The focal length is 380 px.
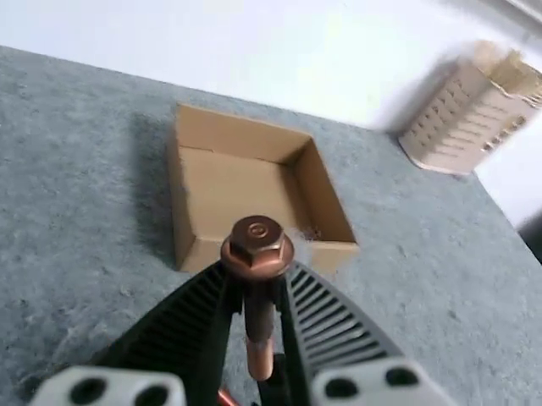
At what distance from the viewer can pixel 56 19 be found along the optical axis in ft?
1.206

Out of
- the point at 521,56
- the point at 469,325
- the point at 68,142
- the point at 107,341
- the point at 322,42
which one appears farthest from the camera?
the point at 521,56

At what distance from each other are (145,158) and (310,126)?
254 millimetres

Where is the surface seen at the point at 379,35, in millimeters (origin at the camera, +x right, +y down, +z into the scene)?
(137, -211, 484)

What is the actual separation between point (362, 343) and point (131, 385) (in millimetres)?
48

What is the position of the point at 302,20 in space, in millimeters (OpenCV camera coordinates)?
(36, -209, 440)

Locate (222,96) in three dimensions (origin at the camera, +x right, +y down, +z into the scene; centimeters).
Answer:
(-6.2, -13.5, 48.7)

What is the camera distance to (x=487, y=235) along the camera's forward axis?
1.839ft

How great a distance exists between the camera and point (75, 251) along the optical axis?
0.905 feet

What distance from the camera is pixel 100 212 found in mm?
305

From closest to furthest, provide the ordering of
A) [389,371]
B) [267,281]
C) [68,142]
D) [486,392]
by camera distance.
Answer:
1. [389,371]
2. [267,281]
3. [68,142]
4. [486,392]

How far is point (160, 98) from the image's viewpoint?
1.409ft

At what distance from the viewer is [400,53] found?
516 millimetres

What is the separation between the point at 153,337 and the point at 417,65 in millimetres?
553

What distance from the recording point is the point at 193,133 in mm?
379

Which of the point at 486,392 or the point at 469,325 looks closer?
the point at 486,392

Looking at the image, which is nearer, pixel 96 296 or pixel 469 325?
pixel 96 296

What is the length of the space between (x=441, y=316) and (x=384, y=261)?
0.080 metres

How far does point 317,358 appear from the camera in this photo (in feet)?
0.267

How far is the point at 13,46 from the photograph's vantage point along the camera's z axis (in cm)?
37.6

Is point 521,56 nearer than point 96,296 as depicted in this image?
No

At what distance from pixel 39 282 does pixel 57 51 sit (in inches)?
10.20

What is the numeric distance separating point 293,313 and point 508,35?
0.608 metres
